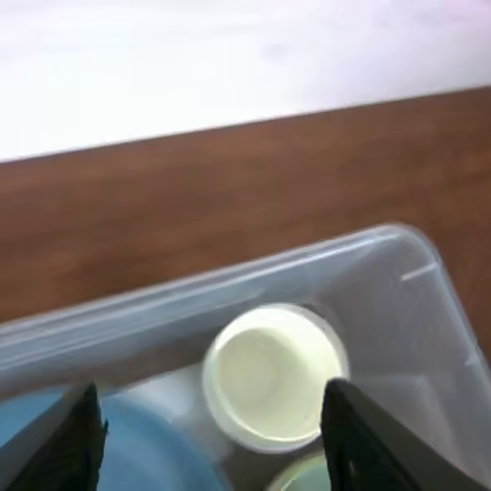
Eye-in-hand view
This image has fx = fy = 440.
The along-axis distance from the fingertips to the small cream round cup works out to 0.116 m.
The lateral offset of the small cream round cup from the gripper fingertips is 0.032 m to the right.
